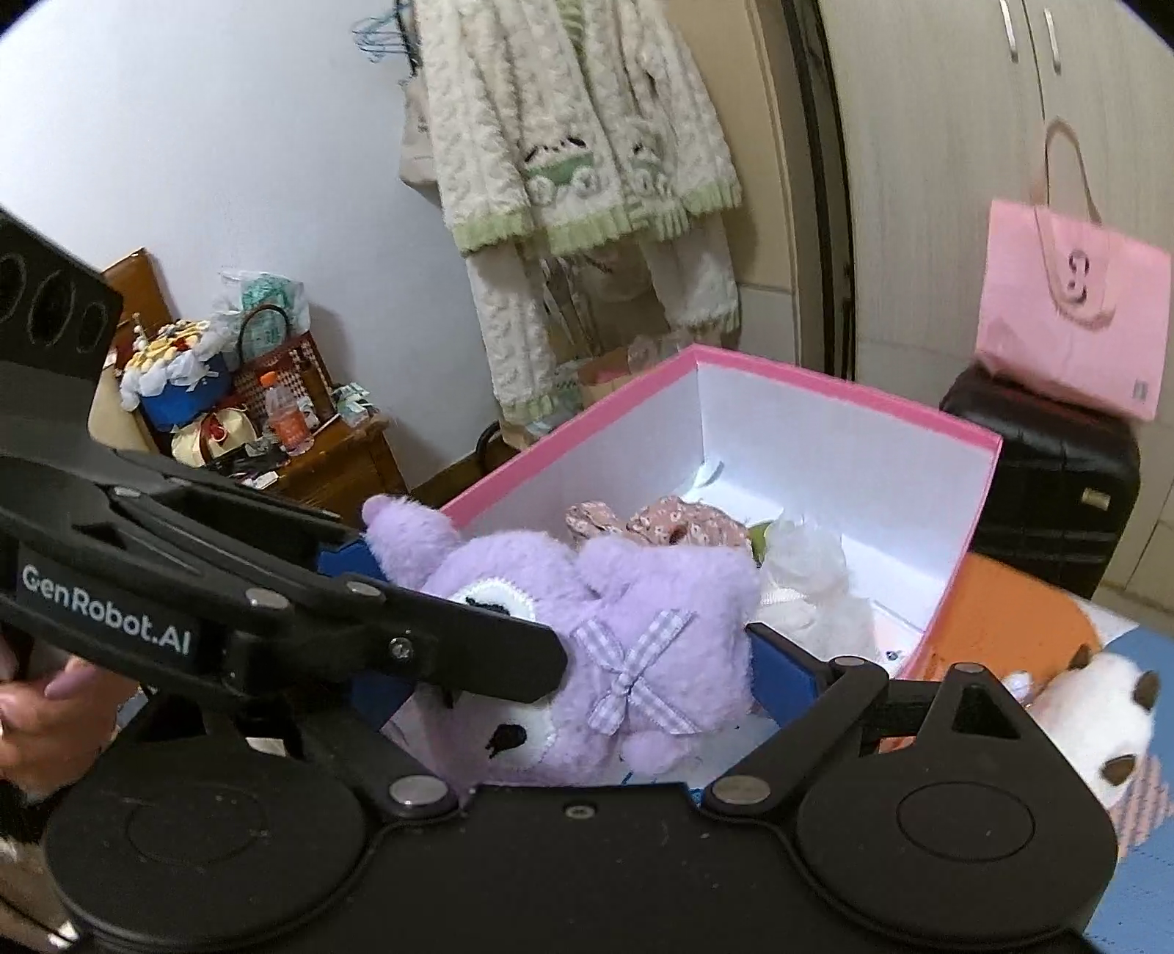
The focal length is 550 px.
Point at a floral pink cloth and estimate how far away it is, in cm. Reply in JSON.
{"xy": [674, 521], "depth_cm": 27.3}
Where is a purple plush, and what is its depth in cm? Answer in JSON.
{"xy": [650, 624], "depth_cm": 11.7}
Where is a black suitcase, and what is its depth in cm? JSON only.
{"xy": [1033, 521], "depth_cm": 60.7}
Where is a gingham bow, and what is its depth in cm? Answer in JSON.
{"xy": [629, 687], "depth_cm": 11.7}
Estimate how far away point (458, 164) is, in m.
0.693
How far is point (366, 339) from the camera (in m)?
1.306
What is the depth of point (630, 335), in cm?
137.1
